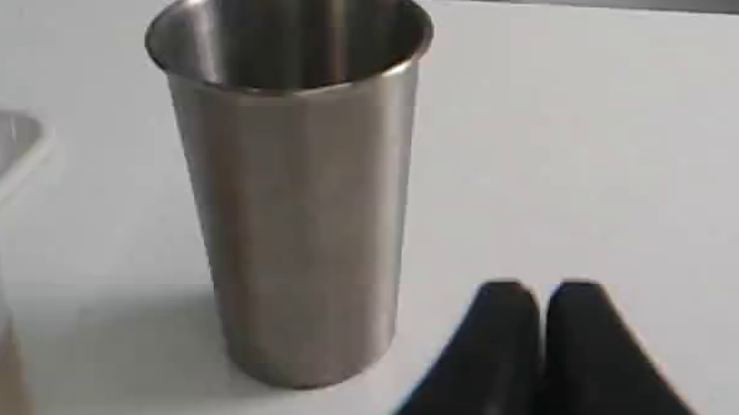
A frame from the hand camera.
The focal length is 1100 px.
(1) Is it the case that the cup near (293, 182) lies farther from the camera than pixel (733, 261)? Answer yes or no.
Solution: no
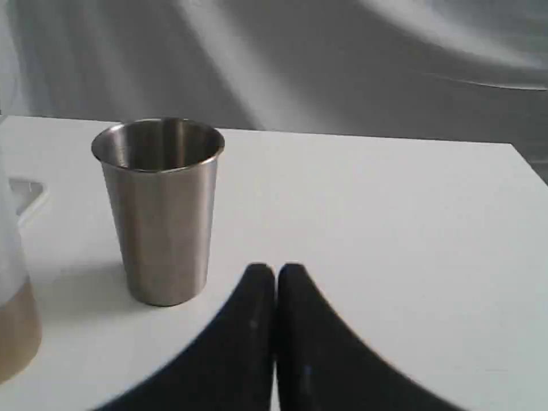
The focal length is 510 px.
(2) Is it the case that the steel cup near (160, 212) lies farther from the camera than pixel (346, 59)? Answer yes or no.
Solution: no
